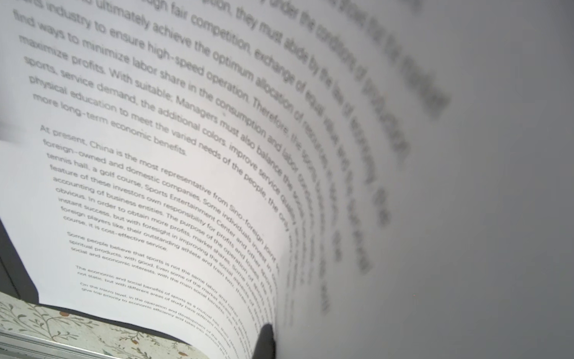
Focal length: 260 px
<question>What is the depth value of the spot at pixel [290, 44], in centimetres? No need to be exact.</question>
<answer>The depth is 8 centimetres.</answer>
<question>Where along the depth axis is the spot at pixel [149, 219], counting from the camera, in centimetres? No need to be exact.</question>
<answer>I'd estimate 12 centimetres.</answer>
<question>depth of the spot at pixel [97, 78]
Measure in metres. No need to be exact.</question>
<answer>0.09 metres.</answer>
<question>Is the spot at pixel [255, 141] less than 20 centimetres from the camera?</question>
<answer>yes</answer>
